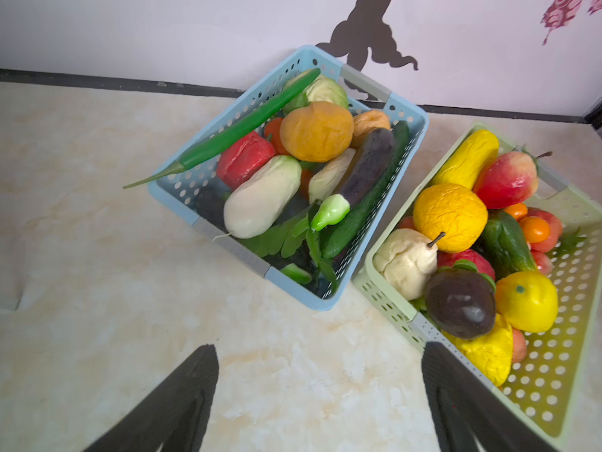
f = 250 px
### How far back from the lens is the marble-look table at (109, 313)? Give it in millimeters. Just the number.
277

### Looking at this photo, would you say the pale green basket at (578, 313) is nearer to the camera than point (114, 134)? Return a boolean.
True

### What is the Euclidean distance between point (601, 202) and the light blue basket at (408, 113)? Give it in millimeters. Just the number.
418

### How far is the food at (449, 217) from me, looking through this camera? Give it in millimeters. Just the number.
246

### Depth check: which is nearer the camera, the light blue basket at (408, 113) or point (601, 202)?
light blue basket at (408, 113)

